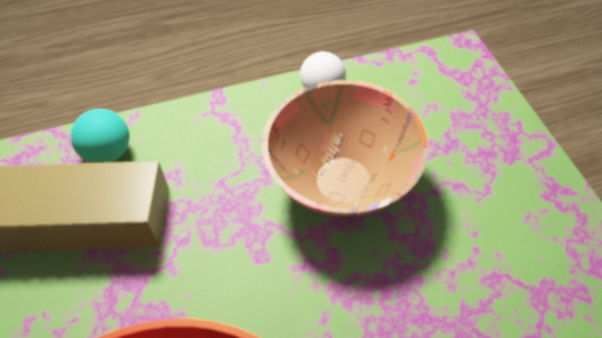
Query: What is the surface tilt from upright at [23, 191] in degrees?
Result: 90
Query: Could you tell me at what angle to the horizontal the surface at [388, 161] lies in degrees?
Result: 50
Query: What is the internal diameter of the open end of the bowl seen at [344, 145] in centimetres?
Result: 11.1
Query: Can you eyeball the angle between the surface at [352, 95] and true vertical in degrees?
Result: 24
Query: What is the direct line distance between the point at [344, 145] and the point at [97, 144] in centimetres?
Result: 18.7
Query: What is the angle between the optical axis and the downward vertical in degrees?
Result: 35
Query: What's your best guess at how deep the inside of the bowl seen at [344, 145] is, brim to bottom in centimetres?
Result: 5.0
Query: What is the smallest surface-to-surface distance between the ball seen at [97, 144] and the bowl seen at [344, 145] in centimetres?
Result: 11.4
